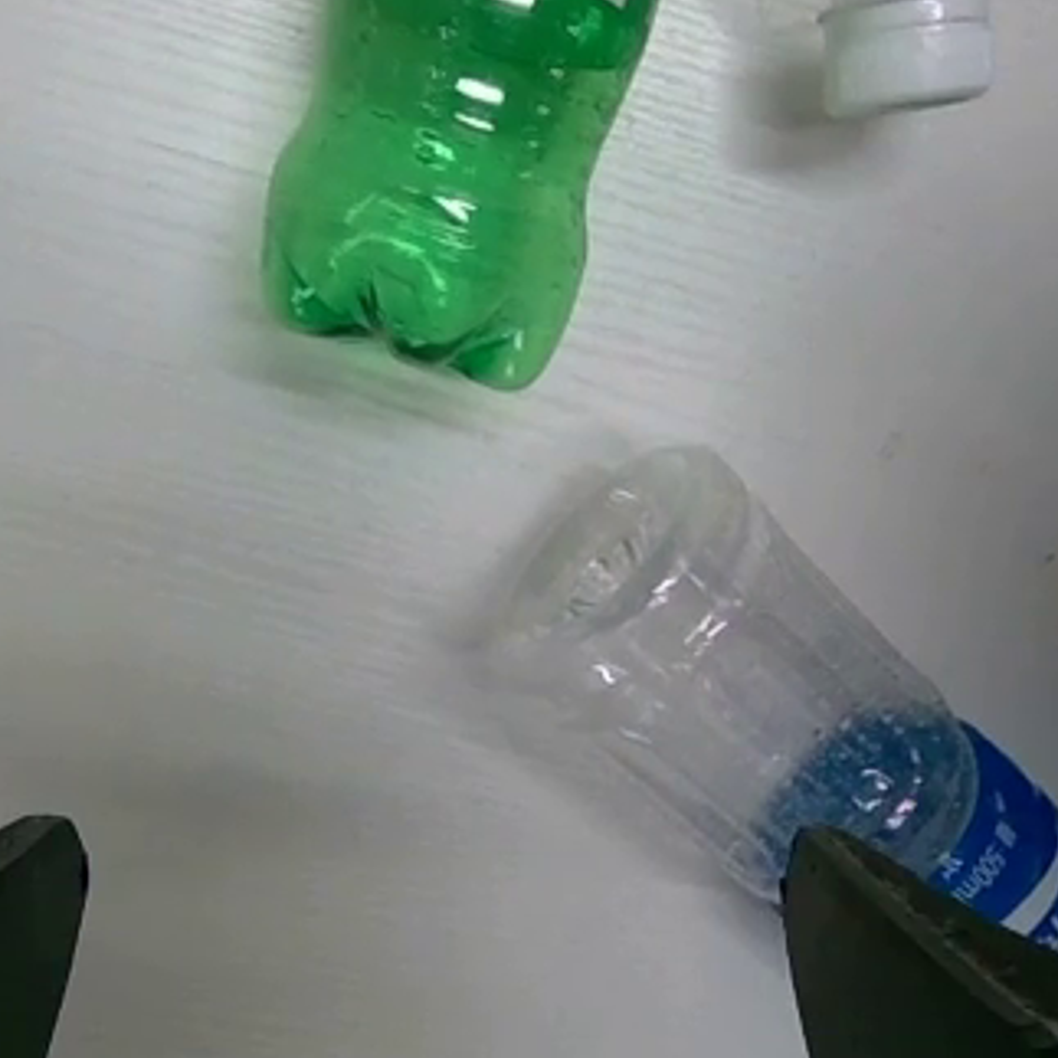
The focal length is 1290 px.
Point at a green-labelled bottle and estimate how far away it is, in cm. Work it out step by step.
Pixel: (486, 31)
Endpoints: (323, 74), (598, 151)
Size in pixels = √((598 - 323)² + (151 - 74)²) = 286 px
Real size ≈ 5.1 cm
Depth = focal length · real size / size in pixels = 1290 · 5.1 / 286 = 23.0 cm
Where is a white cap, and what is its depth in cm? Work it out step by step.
Pixel: (908, 54)
Endpoints: (826, 66), (991, 39)
Size in pixels = √((991 - 826)² + (66 - 39)²) = 167 px
Real size ≈ 3.1 cm
Depth = focal length · real size / size in pixels = 1290 · 3.1 / 167 = 23.9 cm
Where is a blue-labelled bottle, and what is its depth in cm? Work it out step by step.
Pixel: (676, 630)
Endpoints: (725, 861), (919, 675)
Size in pixels = √((919 - 725)² + (861 - 675)²) = 269 px
Real size ≈ 6.0 cm
Depth = focal length · real size / size in pixels = 1290 · 6.0 / 269 = 28.8 cm
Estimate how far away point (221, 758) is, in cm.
30.4
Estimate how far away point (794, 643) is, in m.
0.288
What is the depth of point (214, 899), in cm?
31.4
